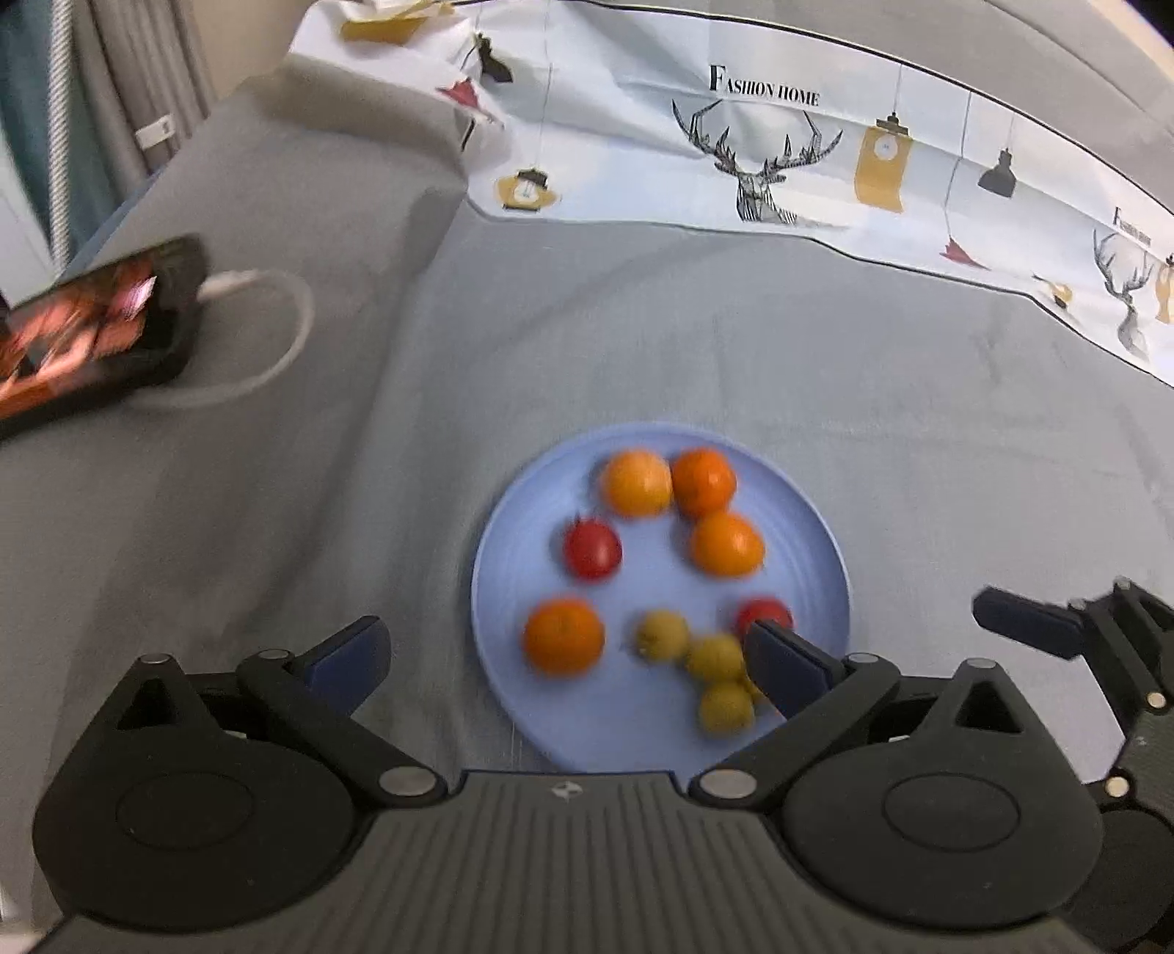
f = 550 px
<question>Is the width of the yellow fruit near (x=662, y=635) greater than 50 mm?</question>
<answer>no</answer>
<question>Toward which side of the image, left or right, must the blue plate near (x=822, y=544) move to be horizontally centred?</question>
<answer>left</answer>
<question>i want the yellow fruit near (x=662, y=635) where the blue plate near (x=822, y=544) is. how far left/right, up/down and forward/back in camera terms?</question>
<answer>94 mm right, then 41 mm up, then 23 mm forward</answer>
